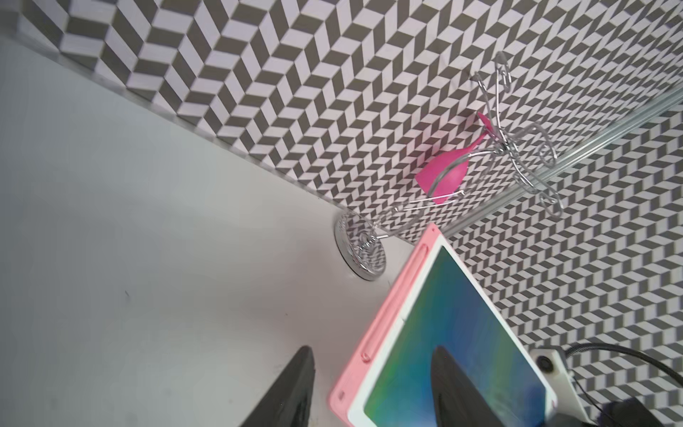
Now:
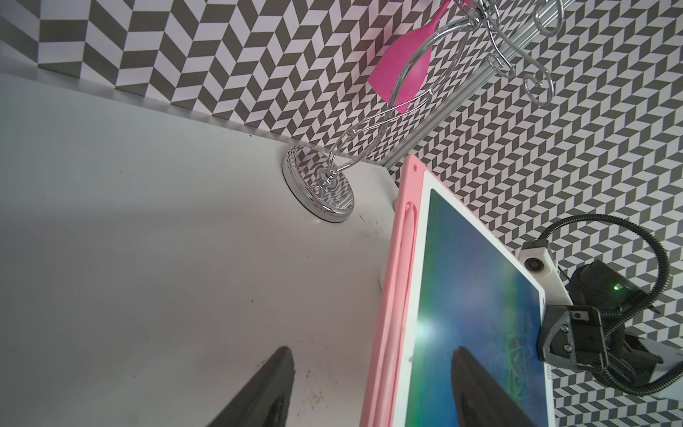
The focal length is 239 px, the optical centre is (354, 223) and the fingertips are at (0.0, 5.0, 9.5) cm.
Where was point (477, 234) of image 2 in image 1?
[482, 303]
